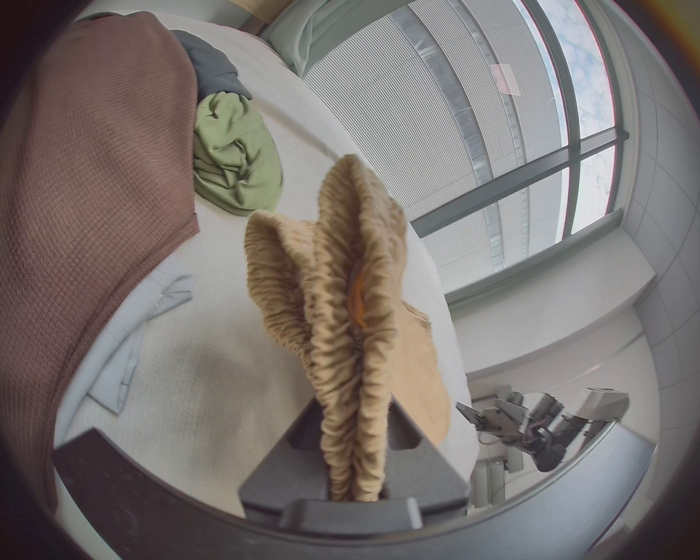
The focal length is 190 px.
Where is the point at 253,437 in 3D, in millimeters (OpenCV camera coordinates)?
(-58, 95, 85)

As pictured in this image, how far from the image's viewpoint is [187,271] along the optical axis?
90mm

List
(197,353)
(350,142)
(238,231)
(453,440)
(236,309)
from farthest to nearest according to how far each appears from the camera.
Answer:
(350,142) → (453,440) → (238,231) → (236,309) → (197,353)

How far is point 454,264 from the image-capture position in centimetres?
166.9

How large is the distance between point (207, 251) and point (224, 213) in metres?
0.04

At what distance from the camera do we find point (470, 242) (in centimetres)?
148.3

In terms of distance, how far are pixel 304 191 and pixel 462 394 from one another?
36.37 inches

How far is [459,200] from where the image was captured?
1.25 metres

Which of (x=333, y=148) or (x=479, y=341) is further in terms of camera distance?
(x=479, y=341)

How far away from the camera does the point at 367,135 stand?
2.988 feet

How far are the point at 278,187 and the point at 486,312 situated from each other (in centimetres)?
222.0

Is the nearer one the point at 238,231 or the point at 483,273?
the point at 238,231

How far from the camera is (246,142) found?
0.12 m

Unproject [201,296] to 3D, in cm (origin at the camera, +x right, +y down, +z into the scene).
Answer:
(-9.1, 1.0, 9.7)

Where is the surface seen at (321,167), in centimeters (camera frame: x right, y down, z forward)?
(-5.2, -20.9, 31.6)

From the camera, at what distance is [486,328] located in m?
1.67

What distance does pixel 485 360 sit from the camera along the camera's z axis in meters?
1.56

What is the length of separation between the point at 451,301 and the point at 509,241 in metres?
0.86

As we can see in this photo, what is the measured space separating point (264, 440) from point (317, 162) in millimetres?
383

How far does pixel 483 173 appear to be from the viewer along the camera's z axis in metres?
1.08

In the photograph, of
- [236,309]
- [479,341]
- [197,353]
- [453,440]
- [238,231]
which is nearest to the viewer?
[197,353]

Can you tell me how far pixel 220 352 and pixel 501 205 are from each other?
1758 mm

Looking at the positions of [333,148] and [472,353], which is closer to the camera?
[333,148]
